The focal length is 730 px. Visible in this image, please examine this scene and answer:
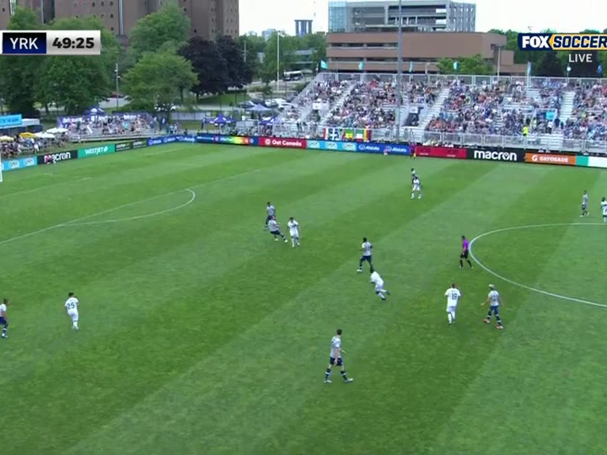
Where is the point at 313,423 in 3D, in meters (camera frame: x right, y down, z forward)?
(0.23, 4.61, 17.16)

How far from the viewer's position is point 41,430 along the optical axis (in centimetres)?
1655

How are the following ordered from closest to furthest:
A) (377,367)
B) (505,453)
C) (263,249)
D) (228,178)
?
1. (505,453)
2. (377,367)
3. (263,249)
4. (228,178)

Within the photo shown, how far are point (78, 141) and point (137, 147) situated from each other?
31.7 feet

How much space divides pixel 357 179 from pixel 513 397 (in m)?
34.1

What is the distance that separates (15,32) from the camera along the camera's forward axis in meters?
32.3

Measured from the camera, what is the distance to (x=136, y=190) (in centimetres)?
4672

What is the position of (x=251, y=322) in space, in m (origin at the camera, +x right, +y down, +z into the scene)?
(-1.67, 3.06, 23.47)

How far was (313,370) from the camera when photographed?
2002 centimetres

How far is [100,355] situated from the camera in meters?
20.7

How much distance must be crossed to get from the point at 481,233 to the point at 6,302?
22492 mm

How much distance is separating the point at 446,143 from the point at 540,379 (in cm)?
5124

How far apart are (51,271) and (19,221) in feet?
34.6

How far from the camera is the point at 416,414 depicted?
17647 mm

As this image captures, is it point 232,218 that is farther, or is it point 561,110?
point 561,110

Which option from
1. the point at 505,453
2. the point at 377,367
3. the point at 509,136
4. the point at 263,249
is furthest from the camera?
the point at 509,136

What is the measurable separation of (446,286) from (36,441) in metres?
16.4

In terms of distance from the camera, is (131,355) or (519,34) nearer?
(131,355)

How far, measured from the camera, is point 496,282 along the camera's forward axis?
2811cm

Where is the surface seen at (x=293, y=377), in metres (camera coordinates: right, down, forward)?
(-0.26, 4.03, 19.55)

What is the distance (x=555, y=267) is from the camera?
30.1 m

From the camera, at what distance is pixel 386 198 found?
146 ft
